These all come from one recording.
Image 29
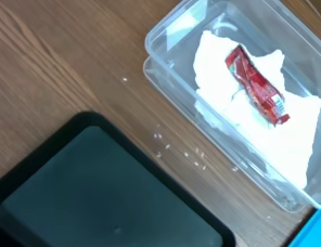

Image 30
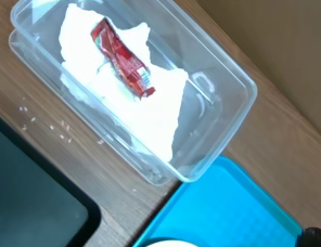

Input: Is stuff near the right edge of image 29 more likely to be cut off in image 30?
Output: No
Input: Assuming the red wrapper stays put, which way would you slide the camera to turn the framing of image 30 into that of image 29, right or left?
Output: Left
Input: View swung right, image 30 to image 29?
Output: No
